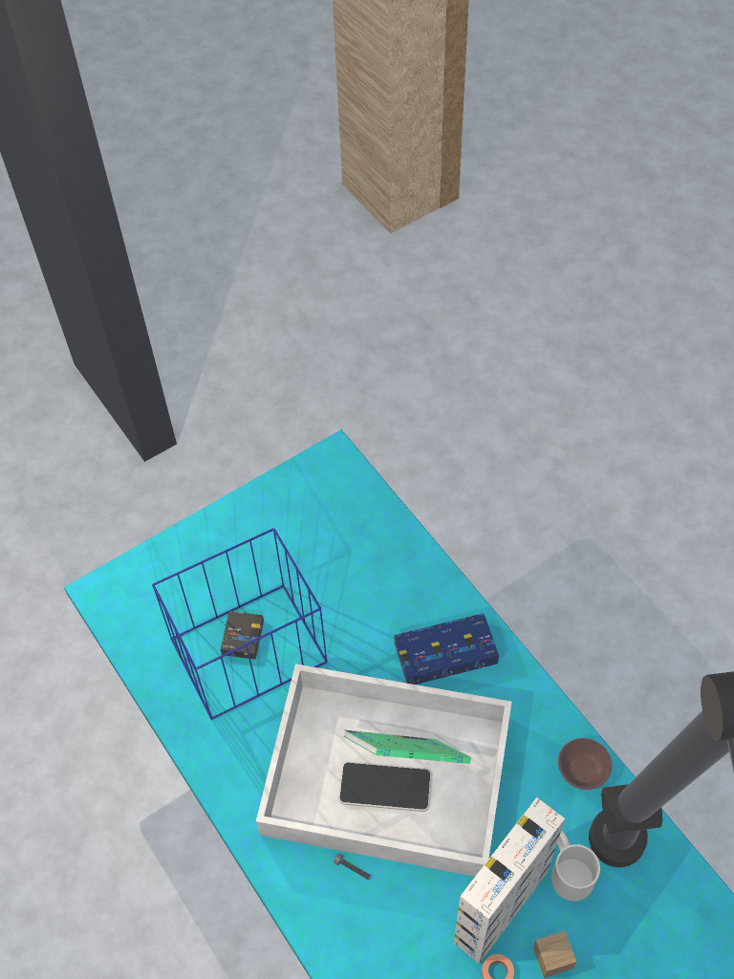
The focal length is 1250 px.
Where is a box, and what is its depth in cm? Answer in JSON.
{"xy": [242, 634], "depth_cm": 239.1}
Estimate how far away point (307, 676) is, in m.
2.308
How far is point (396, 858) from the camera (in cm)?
215.6
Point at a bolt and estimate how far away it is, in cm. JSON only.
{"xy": [351, 866], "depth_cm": 215.6}
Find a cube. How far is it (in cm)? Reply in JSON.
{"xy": [554, 954], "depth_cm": 203.2}
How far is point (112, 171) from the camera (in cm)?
412.0
